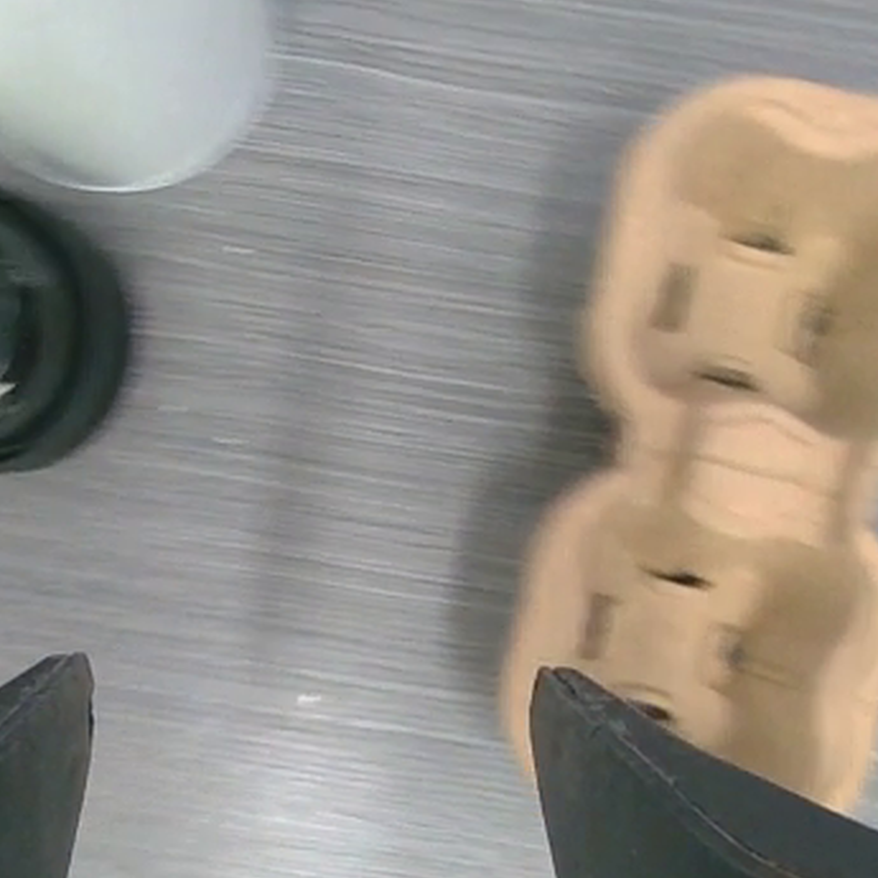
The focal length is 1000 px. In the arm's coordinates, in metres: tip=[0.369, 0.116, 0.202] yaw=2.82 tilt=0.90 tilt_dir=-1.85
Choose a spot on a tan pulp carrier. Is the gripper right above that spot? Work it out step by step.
Tan pulp carrier: at (805, 235)
Spot straight below the gripper: (343, 631)
Offset right in the picture ≈ 0.142 m
Offset up in the picture ≈ 0.124 m
Picture right, in the arm's axes = (cos(yaw), sin(yaw)) = (cos(2.82), sin(2.82)) = (-0.949, 0.316)
Picture up, in the arm's axes = (-sin(yaw), cos(yaw)) = (-0.316, -0.949)
Move = offset right * picture right + offset up * picture up = 0.142 * (-0.949, 0.316) + 0.124 * (-0.316, -0.949) = (-0.174, -0.073) m
Target = tip + move = (0.369, 0.116) + (-0.174, -0.073) = (0.195, 0.043) m
Length of the move = sqrt((-0.174)^2 + (-0.073)^2) = 0.189 m
Lined up (within 0.02 m)? 0.189 >= 0.02, so no
